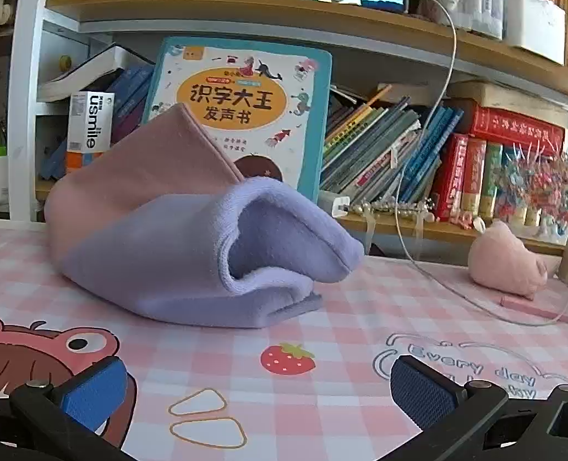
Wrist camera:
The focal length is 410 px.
In this picture, how far from the camera is pixel (406, 99)?

~588 millimeters

What depth does the camera see pixel (128, 399) at?

~207 millimeters

From the camera, how far is pixel (396, 272)?

~477 millimeters

I need to know: is pixel (414, 342) over 180 millimeters from the camera?

yep

Let me know the depth of pixel (124, 332).

~275 millimeters

How far does the camera sit from pixel (59, 420)?

~65 millimeters

Quick one: depth of pixel (522, 228)?

~604 millimeters

